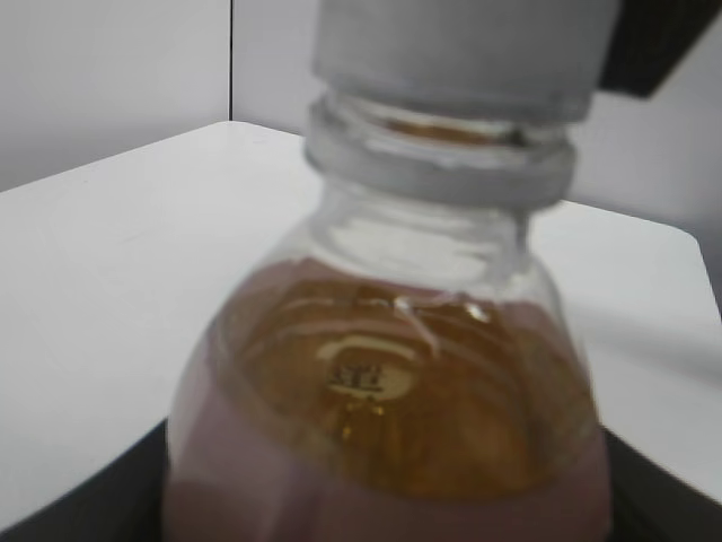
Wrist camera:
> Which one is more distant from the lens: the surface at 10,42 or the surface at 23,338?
the surface at 10,42
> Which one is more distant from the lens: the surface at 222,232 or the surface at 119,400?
the surface at 222,232
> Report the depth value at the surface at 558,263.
about 398 millimeters
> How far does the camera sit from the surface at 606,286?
about 384 millimeters
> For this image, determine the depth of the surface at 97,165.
about 434 millimeters
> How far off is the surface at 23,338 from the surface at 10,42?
about 273 millimeters
